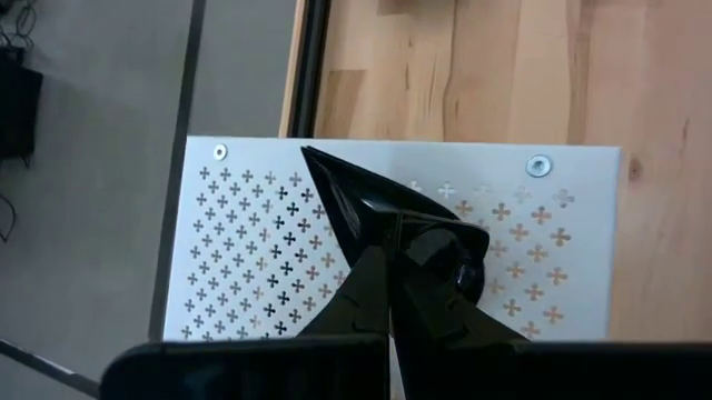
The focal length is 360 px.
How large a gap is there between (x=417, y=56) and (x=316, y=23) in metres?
0.111

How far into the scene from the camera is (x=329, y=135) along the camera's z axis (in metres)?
0.362

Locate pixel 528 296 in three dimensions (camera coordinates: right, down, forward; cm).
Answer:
(7.1, 3.9, 15.0)

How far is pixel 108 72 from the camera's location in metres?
1.805

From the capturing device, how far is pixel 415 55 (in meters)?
0.335

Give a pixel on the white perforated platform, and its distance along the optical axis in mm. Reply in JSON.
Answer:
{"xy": [246, 256], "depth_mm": 203}

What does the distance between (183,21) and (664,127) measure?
189.8 cm

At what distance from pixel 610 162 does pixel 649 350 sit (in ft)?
0.434

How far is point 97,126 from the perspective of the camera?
1.798m

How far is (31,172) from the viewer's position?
1949mm

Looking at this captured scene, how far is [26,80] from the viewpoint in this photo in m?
1.921

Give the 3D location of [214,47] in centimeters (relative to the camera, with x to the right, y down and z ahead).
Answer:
(-63.3, -68.2, 156.1)

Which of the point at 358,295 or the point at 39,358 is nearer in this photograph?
the point at 358,295

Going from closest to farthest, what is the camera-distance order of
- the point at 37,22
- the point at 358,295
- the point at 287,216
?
the point at 358,295
the point at 287,216
the point at 37,22

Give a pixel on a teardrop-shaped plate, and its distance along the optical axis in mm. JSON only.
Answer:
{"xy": [367, 206], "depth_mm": 150}

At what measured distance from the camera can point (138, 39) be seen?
5.725 feet

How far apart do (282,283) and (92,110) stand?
2159 millimetres

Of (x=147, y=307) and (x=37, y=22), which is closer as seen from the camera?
(x=147, y=307)

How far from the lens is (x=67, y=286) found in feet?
5.831
